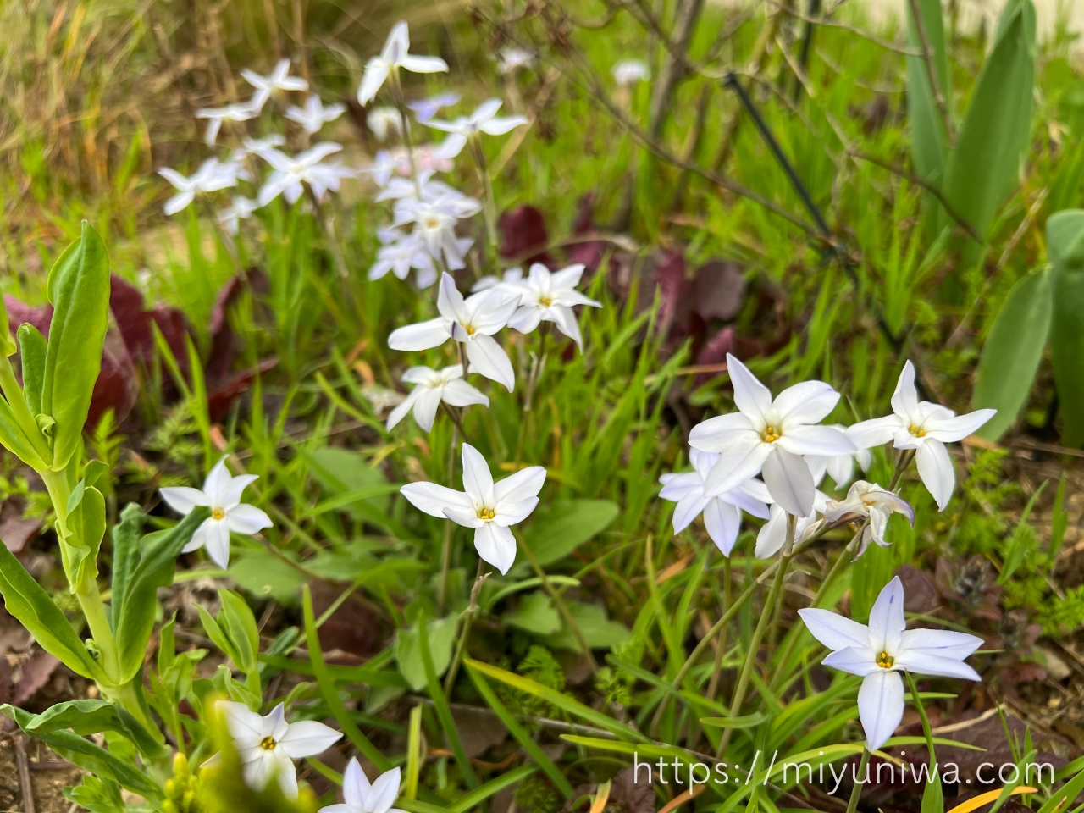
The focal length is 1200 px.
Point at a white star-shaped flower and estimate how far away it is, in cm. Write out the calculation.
Position in the image: (887, 657)
Edges: (802, 620), (978, 678)
Apparent size = sqrt((978 - 802)^2 + (678 - 620)^2) = 185 px
Actual size ≈ 3.8 cm
Distance = focal length * actual size / apparent size = 1200 * 3.8 / 185 = 24.6 cm
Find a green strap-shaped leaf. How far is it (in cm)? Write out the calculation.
Position in the image: (74, 340)
Edges: (58, 471), (85, 221)
Apparent size = sqrt((85 - 58)^2 + (471 - 221)^2) = 251 px
Actual size ≈ 5.5 cm
Distance = focal length * actual size / apparent size = 1200 * 5.5 / 251 = 26.3 cm
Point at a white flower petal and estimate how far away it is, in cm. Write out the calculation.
Position in the image: (936, 666)
Edges: (895, 658), (981, 678)
Apparent size = sqrt((981 - 895)^2 + (678 - 658)^2) = 88 px
Actual size ≈ 1.8 cm
Distance = focal length * actual size / apparent size = 1200 * 1.8 / 88 = 24.5 cm
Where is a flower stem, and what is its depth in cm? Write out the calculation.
Position in the image: (761, 631)
Edges: (720, 757), (796, 518)
Apparent size = sqrt((796 - 720)^2 + (757 - 518)^2) = 251 px
Actual size ≈ 5.5 cm
Distance = focal length * actual size / apparent size = 1200 * 5.5 / 251 = 26.3 cm
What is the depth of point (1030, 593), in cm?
35.2
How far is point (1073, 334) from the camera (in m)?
0.398
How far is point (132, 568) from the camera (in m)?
0.286
